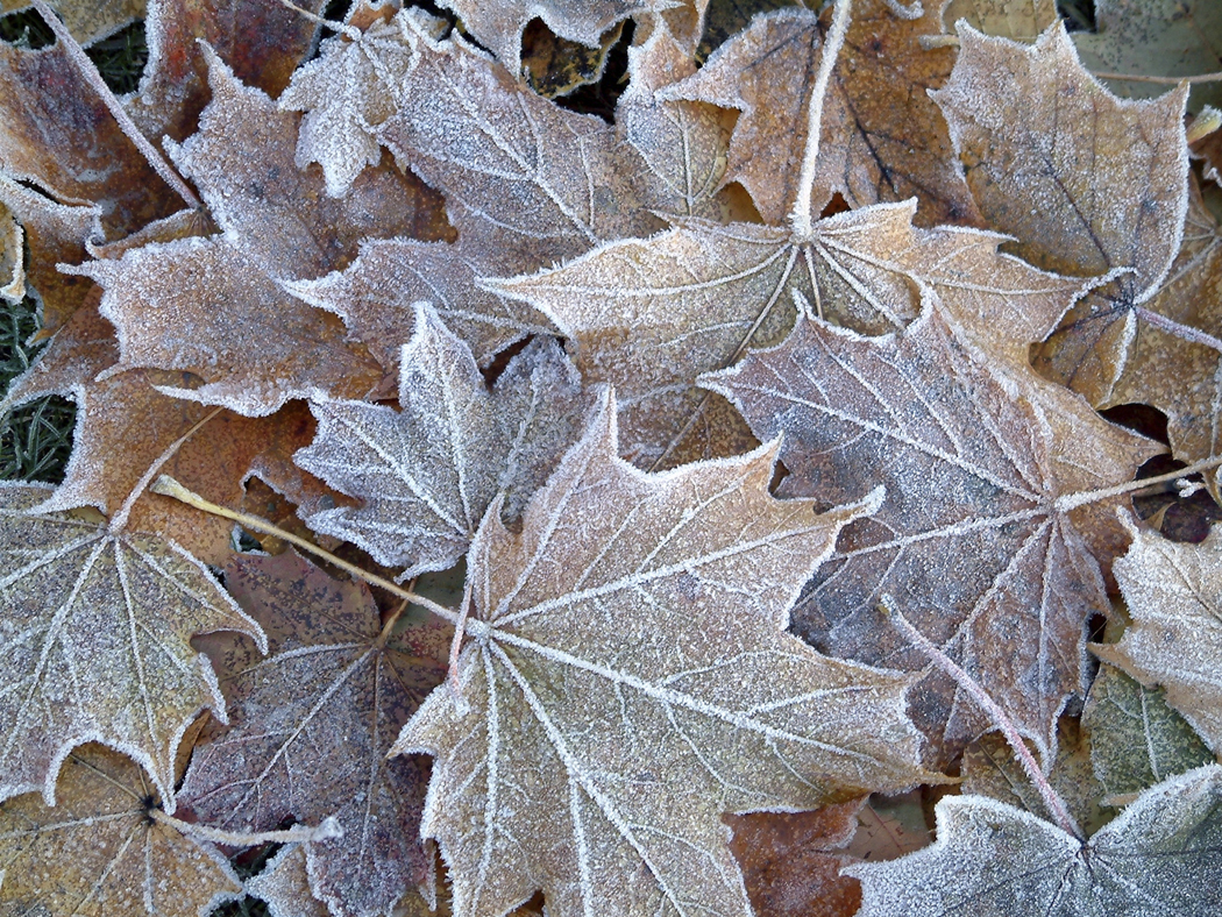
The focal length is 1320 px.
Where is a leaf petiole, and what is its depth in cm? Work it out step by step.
Pixel: (296, 540)
Endpoints: (154, 482), (457, 617)
Apparent size = √((457 - 154)² + (617 - 482)²) = 332 px
True size ≈ 7.5 cm
Distance = focal length × true size / apparent size = 1320 × 7.5 / 332 = 29.8 cm
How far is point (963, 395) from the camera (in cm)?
28.7
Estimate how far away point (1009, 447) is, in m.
0.289
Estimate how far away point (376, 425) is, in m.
0.286
